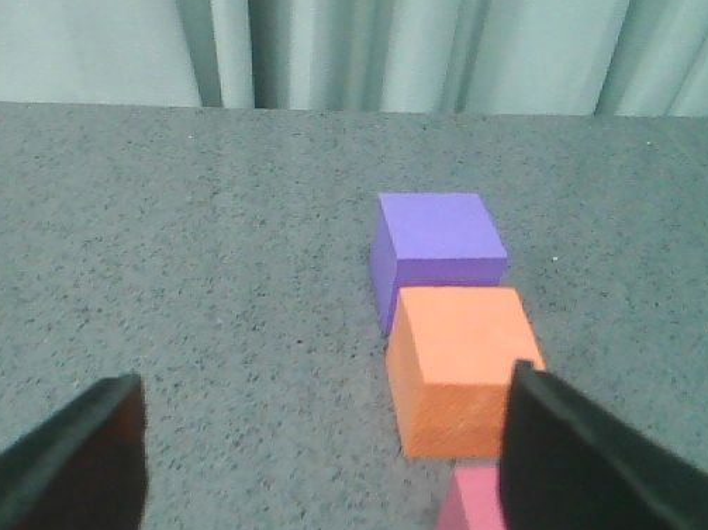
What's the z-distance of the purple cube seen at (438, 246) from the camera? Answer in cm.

37.4cm

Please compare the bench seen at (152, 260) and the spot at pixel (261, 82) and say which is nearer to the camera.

The bench seen at (152, 260)

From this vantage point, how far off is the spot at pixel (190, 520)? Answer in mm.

306mm

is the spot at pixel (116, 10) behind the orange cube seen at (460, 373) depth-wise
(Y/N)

Y

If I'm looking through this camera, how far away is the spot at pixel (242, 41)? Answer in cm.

56.4cm

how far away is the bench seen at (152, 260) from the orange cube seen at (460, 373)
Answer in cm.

22.0cm

